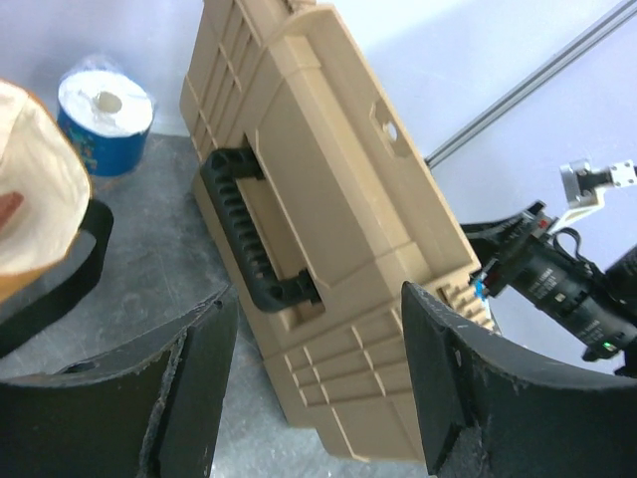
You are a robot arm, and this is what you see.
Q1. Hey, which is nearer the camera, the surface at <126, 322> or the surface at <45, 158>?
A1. The surface at <45, 158>

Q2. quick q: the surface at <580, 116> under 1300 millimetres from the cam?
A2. Yep

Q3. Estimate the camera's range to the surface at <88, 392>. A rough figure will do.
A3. Around 54 millimetres

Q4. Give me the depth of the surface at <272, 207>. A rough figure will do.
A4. Around 354 millimetres

